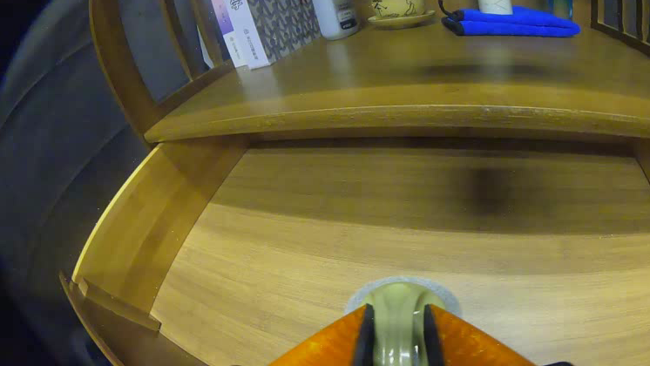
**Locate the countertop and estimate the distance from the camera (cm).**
(x=442, y=82), 15 centimetres

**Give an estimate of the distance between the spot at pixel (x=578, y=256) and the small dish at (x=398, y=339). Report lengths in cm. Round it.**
15 centimetres

